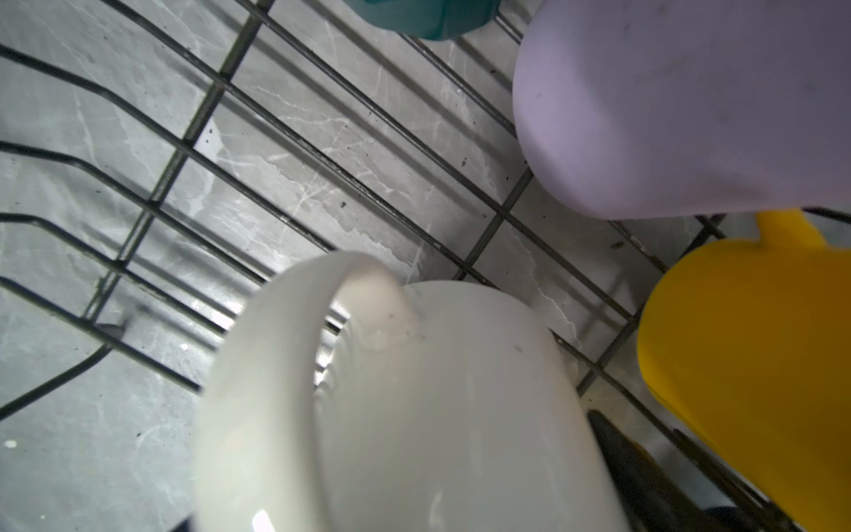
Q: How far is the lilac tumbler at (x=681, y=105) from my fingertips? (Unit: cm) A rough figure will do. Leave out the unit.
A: 10
